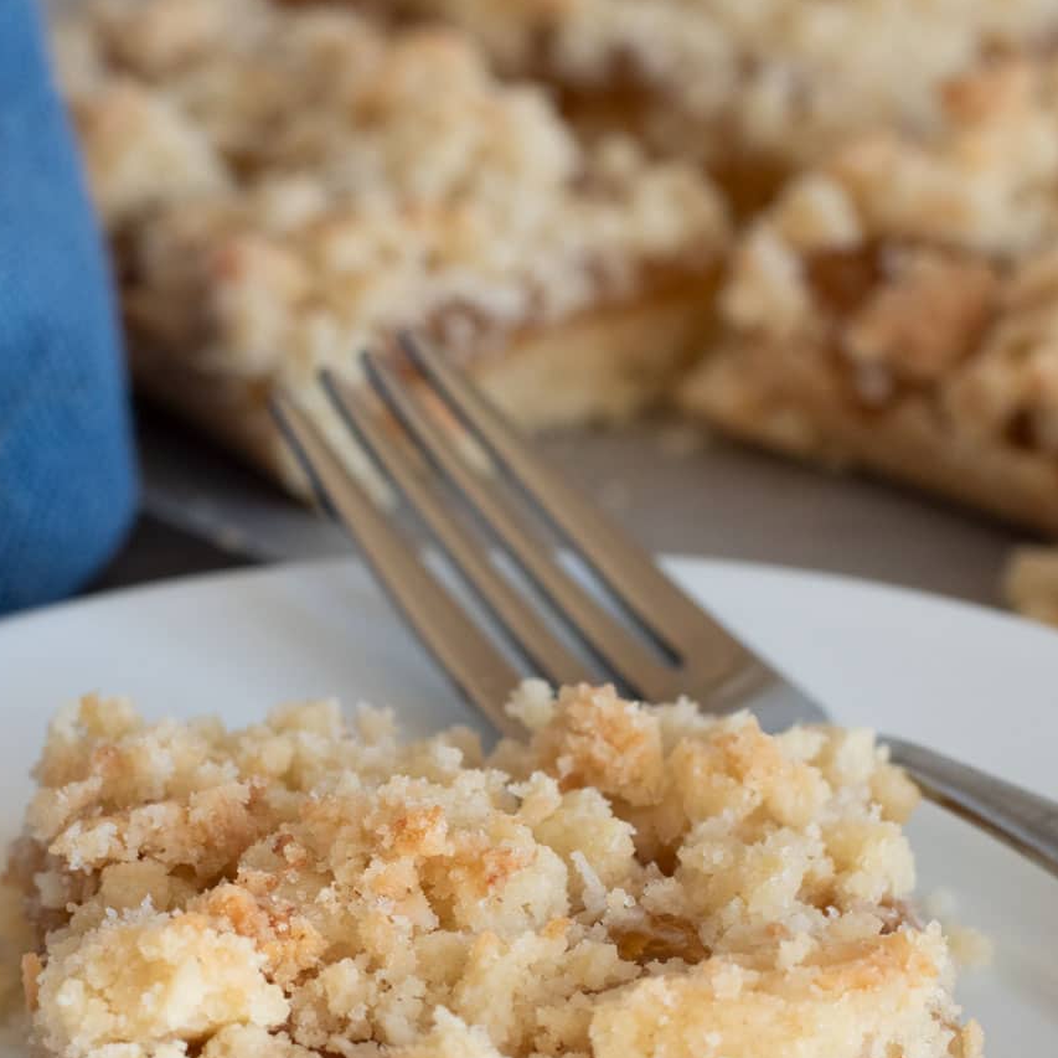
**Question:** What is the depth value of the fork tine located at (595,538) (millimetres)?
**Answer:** The depth is 288 mm.

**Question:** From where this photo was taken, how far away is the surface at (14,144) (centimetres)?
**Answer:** Its depth is about 31.4 cm.

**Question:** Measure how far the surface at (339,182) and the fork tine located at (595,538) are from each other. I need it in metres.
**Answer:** Around 0.088 m.

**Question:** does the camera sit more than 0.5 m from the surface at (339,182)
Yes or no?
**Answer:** No

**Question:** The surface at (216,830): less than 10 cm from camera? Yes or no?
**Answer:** No

